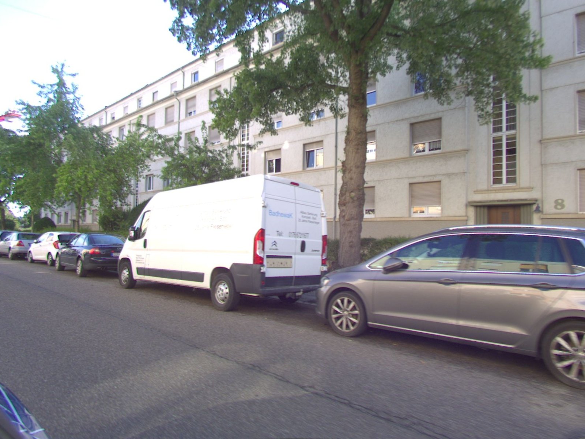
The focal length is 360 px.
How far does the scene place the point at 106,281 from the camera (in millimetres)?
10825

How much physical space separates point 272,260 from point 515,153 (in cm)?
1739

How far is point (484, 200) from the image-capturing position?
15.9m

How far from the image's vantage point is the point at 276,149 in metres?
24.9

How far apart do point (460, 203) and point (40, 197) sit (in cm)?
2723

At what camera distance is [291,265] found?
22.2 ft

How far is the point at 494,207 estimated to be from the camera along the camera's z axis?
16.3 metres

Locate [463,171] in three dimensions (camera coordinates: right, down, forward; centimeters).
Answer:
(785, -214, 1669)

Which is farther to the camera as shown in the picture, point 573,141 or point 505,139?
point 505,139

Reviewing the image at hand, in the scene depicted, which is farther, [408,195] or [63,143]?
[63,143]

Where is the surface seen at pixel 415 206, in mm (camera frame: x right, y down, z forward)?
(6234, -647, 18318)

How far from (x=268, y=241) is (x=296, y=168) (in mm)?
17648

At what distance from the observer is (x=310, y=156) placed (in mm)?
23741

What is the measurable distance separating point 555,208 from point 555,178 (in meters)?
1.14

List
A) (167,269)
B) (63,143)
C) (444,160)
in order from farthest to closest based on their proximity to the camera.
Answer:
(63,143) → (444,160) → (167,269)

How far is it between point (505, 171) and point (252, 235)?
14.2m

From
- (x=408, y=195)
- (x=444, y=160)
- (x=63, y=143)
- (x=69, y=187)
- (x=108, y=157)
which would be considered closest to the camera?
(x=444, y=160)

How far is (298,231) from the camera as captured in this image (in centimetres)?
695

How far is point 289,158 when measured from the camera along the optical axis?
24.1 m

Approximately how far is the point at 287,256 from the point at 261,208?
1017mm

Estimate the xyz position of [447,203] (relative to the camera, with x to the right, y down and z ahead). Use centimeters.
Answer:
(733, -75, 1710)

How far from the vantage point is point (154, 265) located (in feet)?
27.5

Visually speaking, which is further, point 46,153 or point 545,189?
point 46,153
